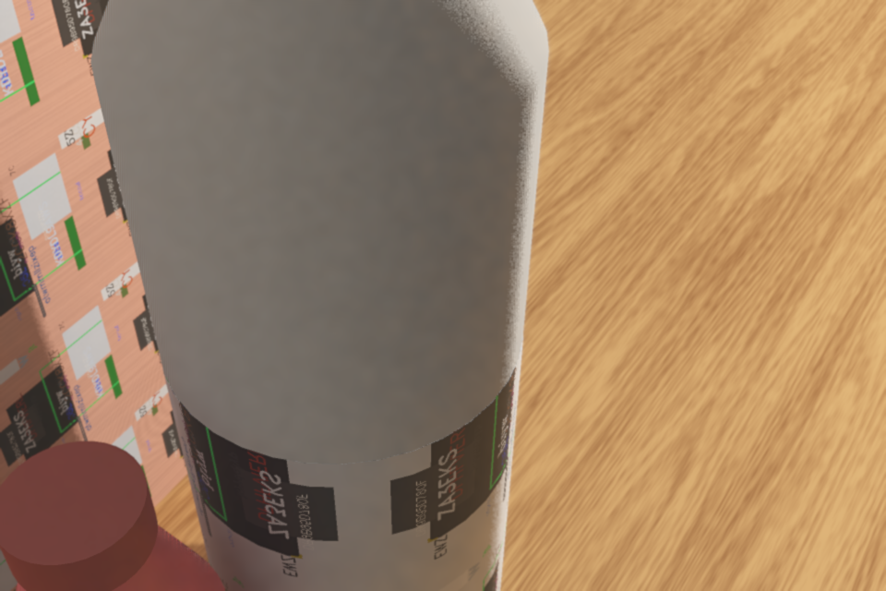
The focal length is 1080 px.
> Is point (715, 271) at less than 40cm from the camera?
no
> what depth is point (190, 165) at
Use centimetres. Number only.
18.2
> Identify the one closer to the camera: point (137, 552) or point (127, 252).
point (137, 552)
